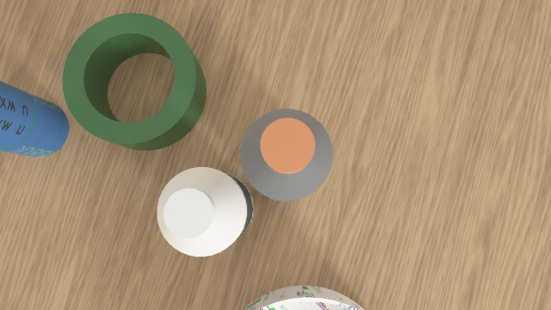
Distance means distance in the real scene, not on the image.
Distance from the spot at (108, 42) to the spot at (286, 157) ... 0.218 m
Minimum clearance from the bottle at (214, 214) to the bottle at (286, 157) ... 0.008 m
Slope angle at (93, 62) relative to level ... 90°
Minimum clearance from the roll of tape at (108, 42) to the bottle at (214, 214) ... 0.043 m
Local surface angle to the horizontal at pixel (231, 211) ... 55°
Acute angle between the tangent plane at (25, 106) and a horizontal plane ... 90°
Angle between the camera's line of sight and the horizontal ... 84°
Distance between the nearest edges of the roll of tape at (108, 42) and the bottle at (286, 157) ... 0.061 m
